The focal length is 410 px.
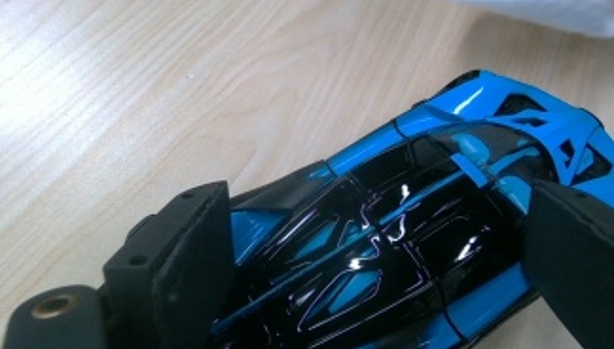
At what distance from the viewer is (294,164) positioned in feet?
0.49

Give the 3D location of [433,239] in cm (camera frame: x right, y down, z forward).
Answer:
(2.6, 1.4, 8.4)

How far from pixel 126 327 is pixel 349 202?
0.05 metres

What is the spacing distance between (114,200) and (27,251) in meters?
0.03

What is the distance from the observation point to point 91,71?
0.619ft

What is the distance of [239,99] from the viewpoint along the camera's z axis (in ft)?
0.56

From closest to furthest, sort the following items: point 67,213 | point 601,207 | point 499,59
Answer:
point 601,207, point 67,213, point 499,59

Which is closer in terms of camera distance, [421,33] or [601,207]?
[601,207]

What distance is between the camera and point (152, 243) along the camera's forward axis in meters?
0.07

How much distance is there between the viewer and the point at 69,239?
0.14m

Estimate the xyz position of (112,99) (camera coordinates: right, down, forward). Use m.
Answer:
(-0.080, -0.031, 0.177)

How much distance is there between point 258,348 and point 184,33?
0.16m

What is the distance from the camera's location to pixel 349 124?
15.9 centimetres

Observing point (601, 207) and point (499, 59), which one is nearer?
point (601, 207)

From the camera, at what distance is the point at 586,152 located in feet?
0.37

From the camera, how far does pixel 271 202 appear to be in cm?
9.7

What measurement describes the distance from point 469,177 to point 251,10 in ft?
0.51

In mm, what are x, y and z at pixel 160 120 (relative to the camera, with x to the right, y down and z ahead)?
(-58, -21, 169)

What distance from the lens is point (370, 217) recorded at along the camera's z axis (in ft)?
0.29

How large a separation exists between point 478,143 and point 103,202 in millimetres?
125

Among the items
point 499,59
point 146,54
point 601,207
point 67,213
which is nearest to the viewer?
point 601,207

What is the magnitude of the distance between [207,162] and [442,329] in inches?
4.09

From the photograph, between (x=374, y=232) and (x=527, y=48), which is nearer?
(x=374, y=232)
